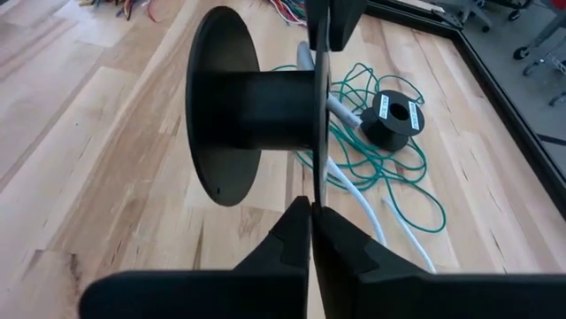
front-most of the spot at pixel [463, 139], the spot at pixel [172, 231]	the spot at pixel [172, 231]
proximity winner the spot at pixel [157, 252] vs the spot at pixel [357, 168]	the spot at pixel [157, 252]
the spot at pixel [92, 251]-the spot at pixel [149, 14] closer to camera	the spot at pixel [92, 251]
